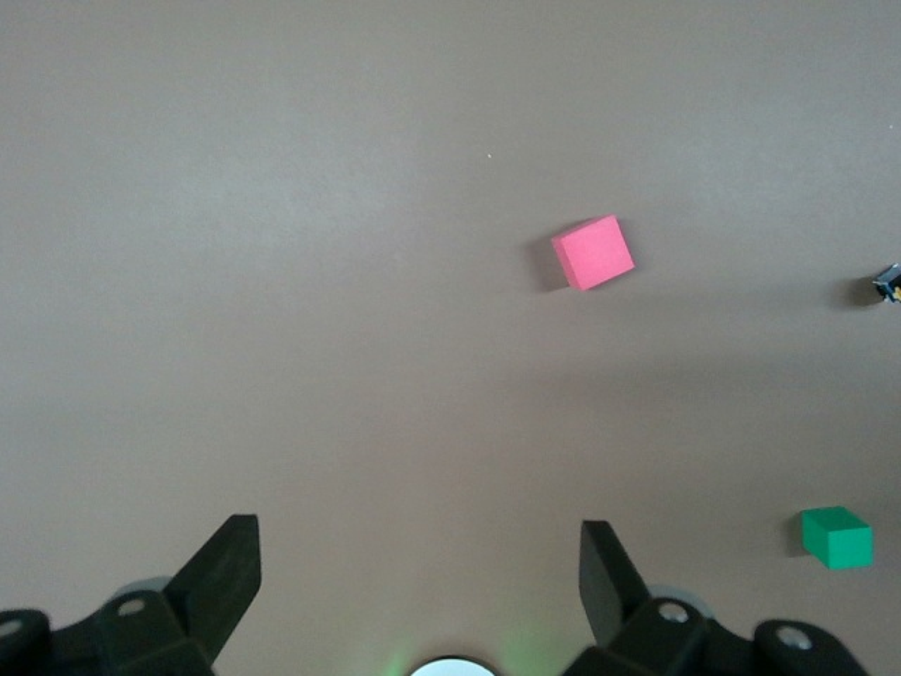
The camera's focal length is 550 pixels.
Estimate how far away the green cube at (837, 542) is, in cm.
63.1
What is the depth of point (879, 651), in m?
0.703
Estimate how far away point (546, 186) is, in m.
0.601
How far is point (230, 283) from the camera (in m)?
0.629
